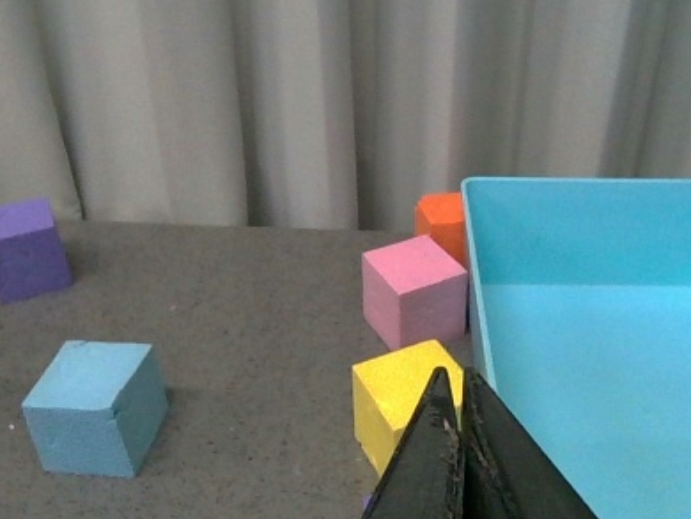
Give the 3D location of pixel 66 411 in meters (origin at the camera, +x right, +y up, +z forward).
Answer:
(-0.162, -0.088, 0.421)

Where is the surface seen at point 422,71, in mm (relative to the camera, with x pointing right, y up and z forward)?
(72, 175, 646)

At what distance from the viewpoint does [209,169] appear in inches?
27.12

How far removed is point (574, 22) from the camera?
60.3 cm

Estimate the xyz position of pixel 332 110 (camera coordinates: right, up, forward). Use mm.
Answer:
(-12, 137, 646)

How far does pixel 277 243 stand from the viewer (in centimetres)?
68.5

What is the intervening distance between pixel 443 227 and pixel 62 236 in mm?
380

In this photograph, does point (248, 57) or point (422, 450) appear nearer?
point (422, 450)

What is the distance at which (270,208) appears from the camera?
74.7cm

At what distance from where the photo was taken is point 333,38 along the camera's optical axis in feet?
2.001

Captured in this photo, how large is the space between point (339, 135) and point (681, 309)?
0.337 metres

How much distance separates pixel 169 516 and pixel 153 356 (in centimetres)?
9.9

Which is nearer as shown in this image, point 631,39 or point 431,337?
point 431,337

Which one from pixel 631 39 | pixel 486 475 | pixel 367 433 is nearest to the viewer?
pixel 486 475

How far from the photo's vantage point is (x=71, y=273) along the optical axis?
0.646 metres

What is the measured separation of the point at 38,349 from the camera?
561mm

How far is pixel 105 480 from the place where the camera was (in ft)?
1.473

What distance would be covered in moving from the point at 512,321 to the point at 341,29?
29.1 centimetres

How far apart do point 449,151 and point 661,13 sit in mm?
232

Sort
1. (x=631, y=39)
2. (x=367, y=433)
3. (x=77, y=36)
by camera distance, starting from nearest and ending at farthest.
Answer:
(x=367, y=433), (x=631, y=39), (x=77, y=36)

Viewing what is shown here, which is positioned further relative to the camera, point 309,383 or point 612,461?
point 309,383

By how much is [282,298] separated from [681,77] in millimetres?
431

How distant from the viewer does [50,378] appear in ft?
1.448
